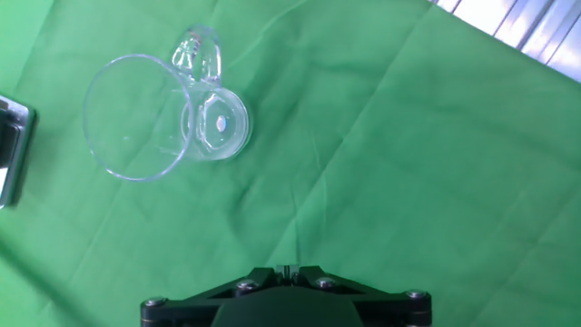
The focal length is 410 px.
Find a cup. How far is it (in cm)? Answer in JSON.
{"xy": [164, 117], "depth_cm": 42.9}
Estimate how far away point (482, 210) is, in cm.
35.6
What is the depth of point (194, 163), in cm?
42.9
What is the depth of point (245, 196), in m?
0.42
